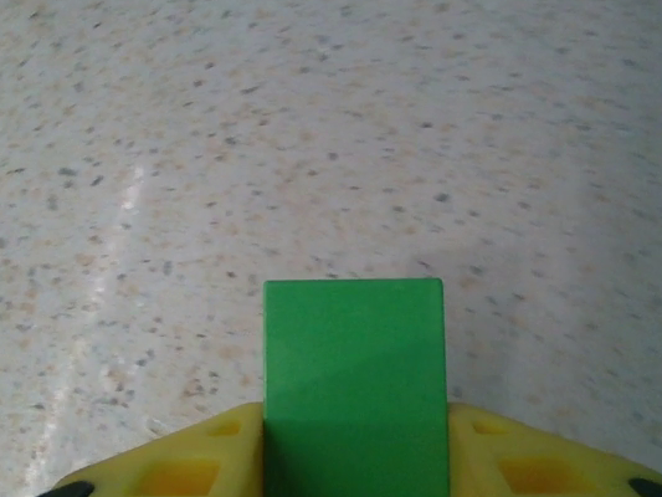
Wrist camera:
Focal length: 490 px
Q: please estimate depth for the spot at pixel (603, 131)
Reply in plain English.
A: That's 17.4 centimeters.
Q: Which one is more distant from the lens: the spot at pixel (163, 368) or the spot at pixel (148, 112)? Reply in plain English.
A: I'd go with the spot at pixel (148, 112).
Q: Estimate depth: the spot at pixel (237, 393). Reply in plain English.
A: Its depth is about 14.5 centimeters.
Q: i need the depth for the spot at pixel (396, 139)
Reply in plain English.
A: Its depth is about 17.0 centimeters.
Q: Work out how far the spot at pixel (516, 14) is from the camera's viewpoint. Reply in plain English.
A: The camera is 18.7 centimeters from the spot at pixel (516, 14).
